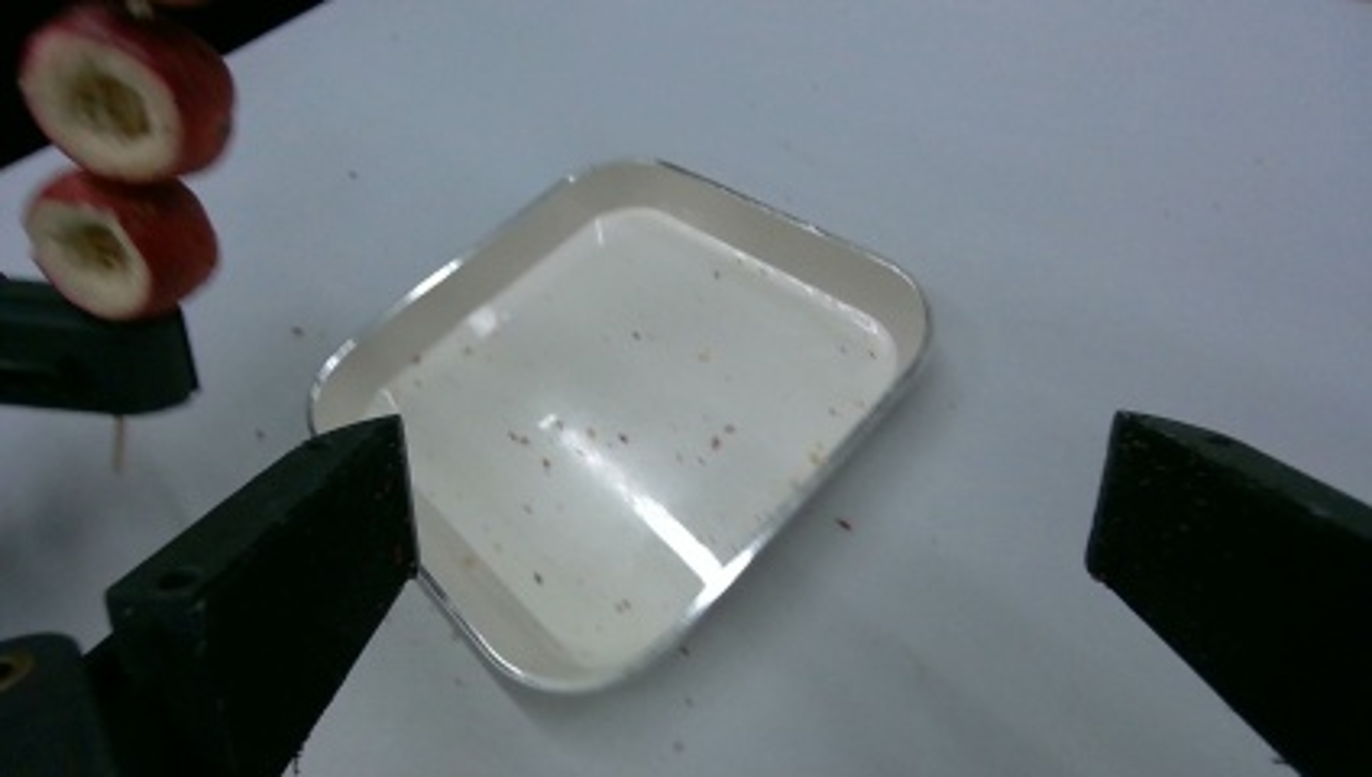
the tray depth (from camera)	21 centimeters
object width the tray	15 centimeters
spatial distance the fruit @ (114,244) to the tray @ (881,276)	18 centimeters
